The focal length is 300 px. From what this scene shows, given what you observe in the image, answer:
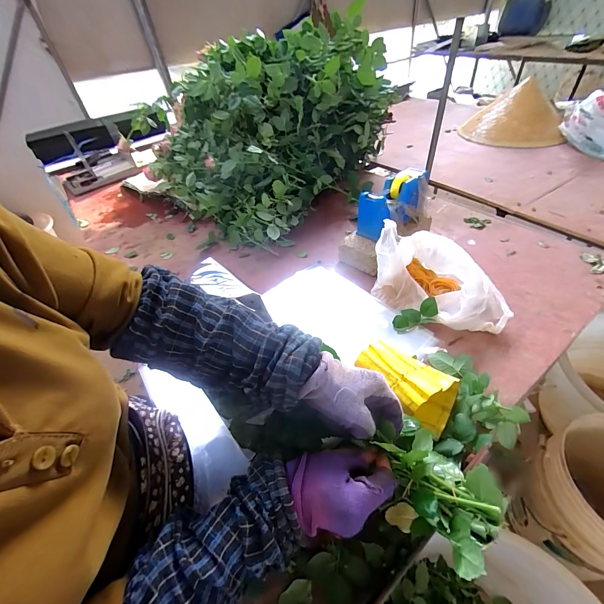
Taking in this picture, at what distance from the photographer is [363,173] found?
1080mm

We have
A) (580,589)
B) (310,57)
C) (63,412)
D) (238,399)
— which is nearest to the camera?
(63,412)

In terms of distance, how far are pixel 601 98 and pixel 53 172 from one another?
208.5cm

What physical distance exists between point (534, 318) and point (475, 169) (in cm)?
65.2

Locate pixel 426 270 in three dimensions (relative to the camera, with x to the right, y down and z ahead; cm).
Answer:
(26.7, -6.5, 63.8)

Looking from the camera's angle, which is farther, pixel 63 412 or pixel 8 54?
pixel 8 54

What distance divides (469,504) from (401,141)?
1.398 metres

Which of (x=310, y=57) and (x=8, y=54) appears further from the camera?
(x=8, y=54)

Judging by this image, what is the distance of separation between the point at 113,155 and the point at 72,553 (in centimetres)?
153.8

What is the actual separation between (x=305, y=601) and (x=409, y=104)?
209.5cm

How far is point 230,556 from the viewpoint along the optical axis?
250mm

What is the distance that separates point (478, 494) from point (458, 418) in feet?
0.396

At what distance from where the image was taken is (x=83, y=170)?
128.4 centimetres

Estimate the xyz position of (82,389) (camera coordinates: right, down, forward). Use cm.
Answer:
(-14.9, 6.0, 20.9)

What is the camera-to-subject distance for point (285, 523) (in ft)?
0.865

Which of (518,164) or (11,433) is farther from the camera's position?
(518,164)

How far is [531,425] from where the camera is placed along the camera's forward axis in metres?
1.068

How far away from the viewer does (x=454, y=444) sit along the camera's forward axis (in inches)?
14.80

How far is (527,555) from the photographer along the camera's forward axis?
63.0 centimetres

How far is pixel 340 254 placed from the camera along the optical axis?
0.715m

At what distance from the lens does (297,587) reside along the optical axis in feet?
0.999

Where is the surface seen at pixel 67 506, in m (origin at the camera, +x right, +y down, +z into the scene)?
(-0.143, 0.125, 0.184)

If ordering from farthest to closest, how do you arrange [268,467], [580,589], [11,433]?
1. [580,589]
2. [268,467]
3. [11,433]
